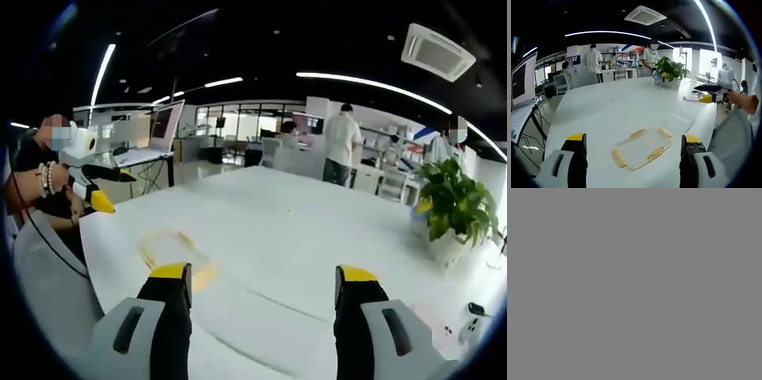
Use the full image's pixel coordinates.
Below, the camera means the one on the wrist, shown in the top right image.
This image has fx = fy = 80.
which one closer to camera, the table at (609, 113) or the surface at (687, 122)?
surface at (687, 122)
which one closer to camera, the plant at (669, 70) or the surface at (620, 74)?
plant at (669, 70)
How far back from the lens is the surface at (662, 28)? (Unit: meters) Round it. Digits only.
3.29
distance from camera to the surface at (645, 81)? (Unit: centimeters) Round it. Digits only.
111
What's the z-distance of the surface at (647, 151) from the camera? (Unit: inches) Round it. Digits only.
8
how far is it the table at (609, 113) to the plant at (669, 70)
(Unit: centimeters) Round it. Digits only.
69
